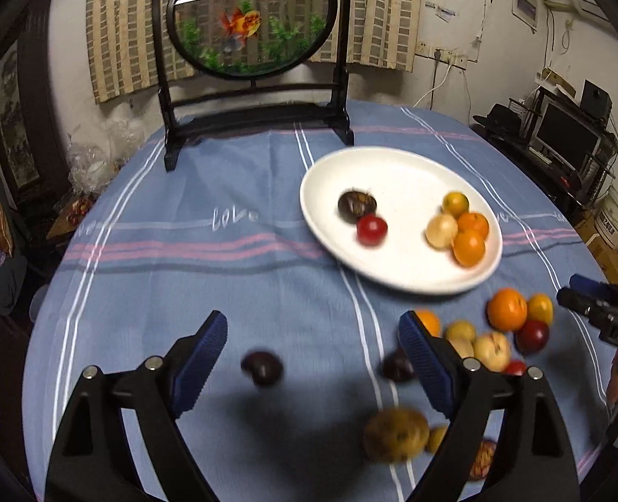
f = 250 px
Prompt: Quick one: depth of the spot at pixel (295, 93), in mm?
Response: around 946 millimeters

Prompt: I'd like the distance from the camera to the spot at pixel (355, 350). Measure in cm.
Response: around 18.7 centimeters

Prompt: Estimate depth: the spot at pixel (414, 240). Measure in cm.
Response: around 26.5 centimeters

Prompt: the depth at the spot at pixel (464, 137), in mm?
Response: around 478 millimeters

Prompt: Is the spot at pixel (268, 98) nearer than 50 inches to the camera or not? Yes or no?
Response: yes

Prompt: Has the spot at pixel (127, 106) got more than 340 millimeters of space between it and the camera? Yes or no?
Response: yes

